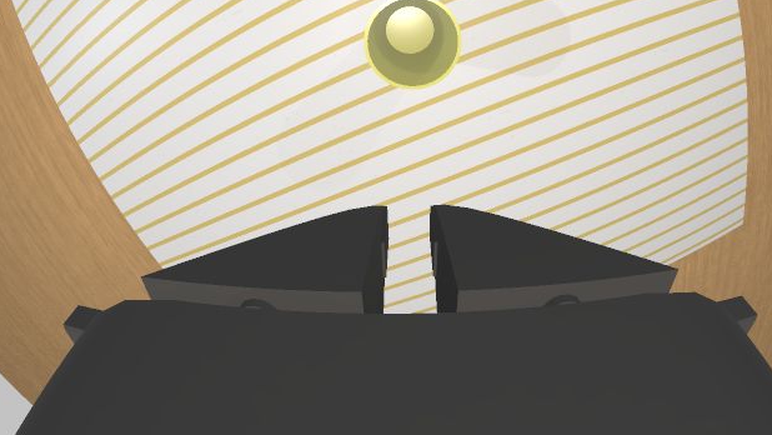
finger alignment to the cup:
right by 0.007 m, then up by 0.003 m
lateral correction for point (x=256, y=146):
left by 0.178 m
forward end effector travel left to the cup:
0.342 m
point (x=256, y=146) approach-axis distance ahead of gripper:
0.346 m
